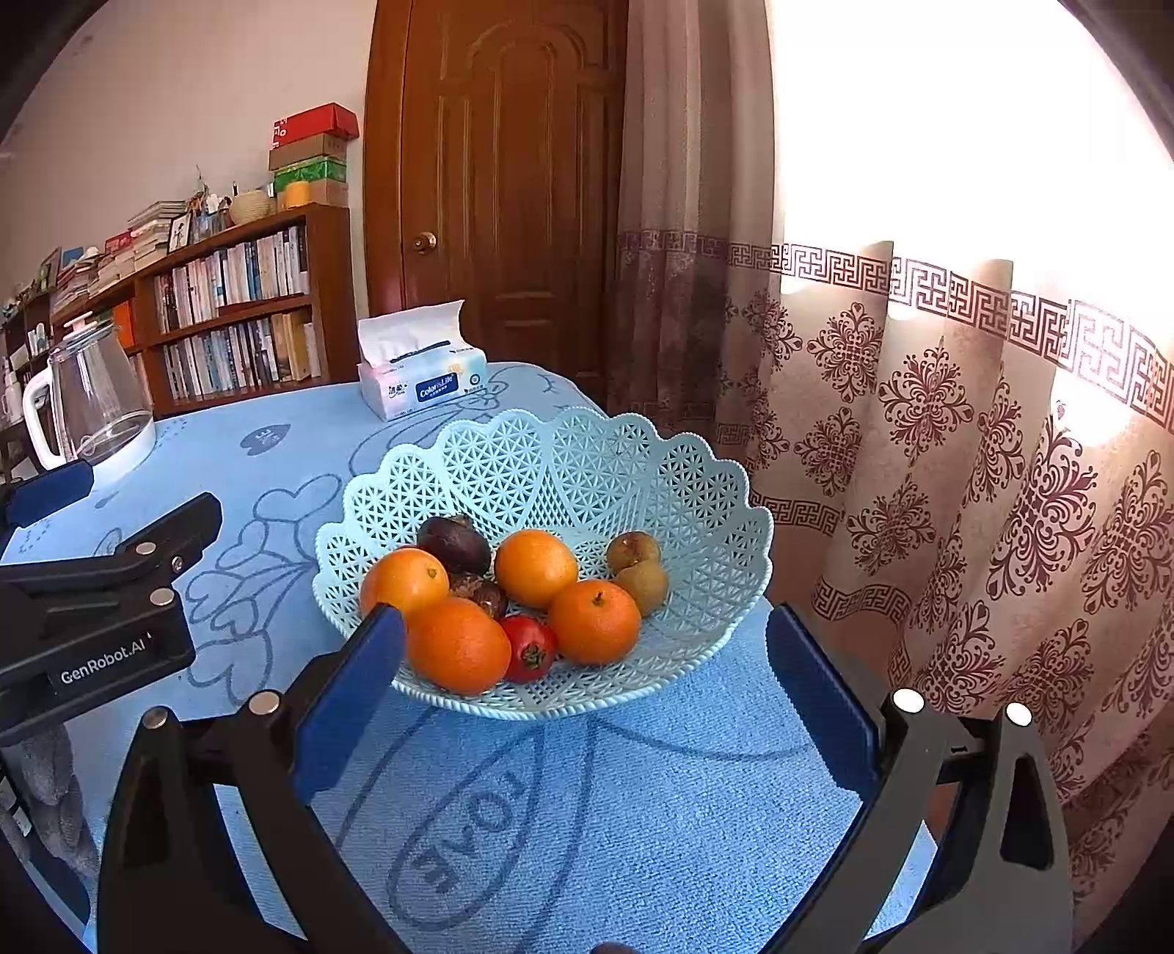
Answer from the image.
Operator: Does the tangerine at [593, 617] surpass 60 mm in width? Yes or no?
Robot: no
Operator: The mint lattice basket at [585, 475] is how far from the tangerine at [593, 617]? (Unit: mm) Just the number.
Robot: 131
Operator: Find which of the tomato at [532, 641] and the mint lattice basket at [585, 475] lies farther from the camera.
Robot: mint lattice basket
